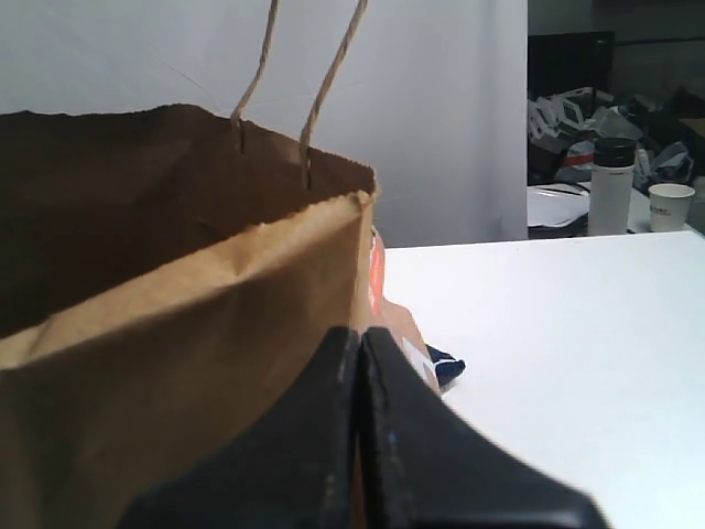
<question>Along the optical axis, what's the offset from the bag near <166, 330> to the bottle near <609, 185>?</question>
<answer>Approximately 82.1 cm</answer>
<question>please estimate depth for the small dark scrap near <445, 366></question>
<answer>Approximately 45.9 cm</answer>
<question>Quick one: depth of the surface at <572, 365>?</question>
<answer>Approximately 47.5 cm</answer>
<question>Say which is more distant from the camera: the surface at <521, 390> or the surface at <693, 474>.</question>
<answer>The surface at <521, 390></answer>
